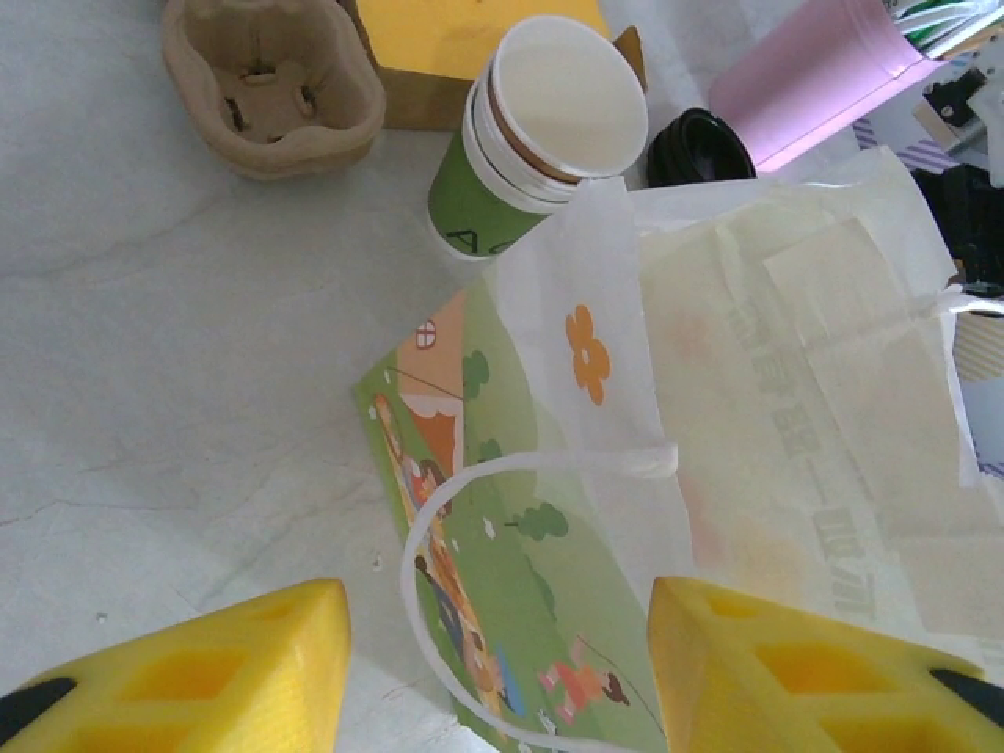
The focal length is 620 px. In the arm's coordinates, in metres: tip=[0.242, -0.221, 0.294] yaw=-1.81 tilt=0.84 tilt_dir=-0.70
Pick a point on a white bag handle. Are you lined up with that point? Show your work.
White bag handle: at (643, 463)
Going straight down, the gripper lands at: (269, 570)
Offset right in the image ≈ 0.043 m
Offset up in the image ≈ 0.027 m
Image right, in the arm's axes = (cos(yaw), sin(yaw)) = (cos(-1.81), sin(-1.81)) = (-0.237, -0.972)
Image up, in the arm's axes = (-sin(yaw), cos(yaw)) = (0.972, -0.237)
Move = offset right * image right + offset up * image up = 0.043 * (-0.237, -0.972) + 0.027 * (0.972, -0.237) = (0.016, -0.048) m
New position = tip + move = (0.242, -0.221) + (0.016, -0.048) = (0.258, -0.269) m
Length of the move = sqrt(0.016^2 + (-0.048)^2) = 0.051 m
Lined up (within 0.02 m)? 0.051 >= 0.02, so no
